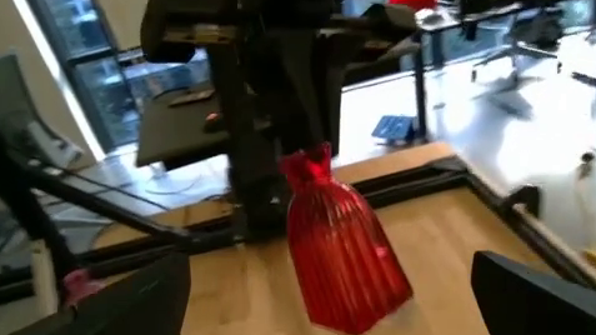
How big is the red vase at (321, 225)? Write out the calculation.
True size ~ 11.0 cm
Endpoints: (287, 156), (371, 325)
Apparent size = sqrt((371 - 287)**2 + (325 - 156)**2) = 189 px
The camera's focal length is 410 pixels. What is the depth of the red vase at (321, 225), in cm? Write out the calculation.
Distance from the camera = focal length * true size / apparent size = 410 * 11.0 / 189 = 23.9 cm
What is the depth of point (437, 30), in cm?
210.7
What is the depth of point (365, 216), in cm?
23.9
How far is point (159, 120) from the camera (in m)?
1.24
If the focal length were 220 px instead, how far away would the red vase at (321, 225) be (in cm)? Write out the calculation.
Distance from the camera = focal length * true size / apparent size = 220 * 11.0 / 189 = 12.8 cm
